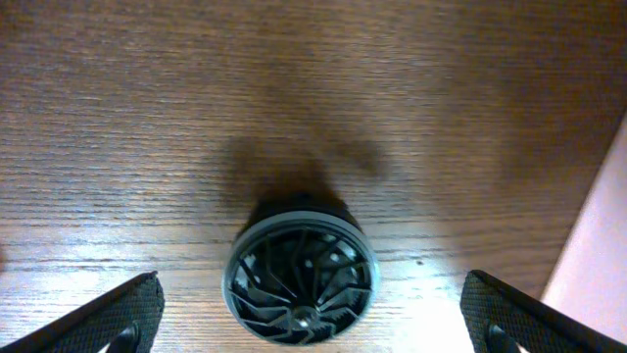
Question: The point at (199,147) — depth? [cm]
Answer: 11.1

Question: What is the direct line distance between the point at (2,75) and the point at (502,155)? [cm]
Answer: 17.2

Question: What distance is the point at (296,268) from the camera at? [cm]
Answer: 9.8

Question: Is the point at (149,291) more remote from the camera than the point at (502,155)?
Answer: no

Question: So how far away from us is the point at (252,246) in this picture? [cm]
Answer: 9.7

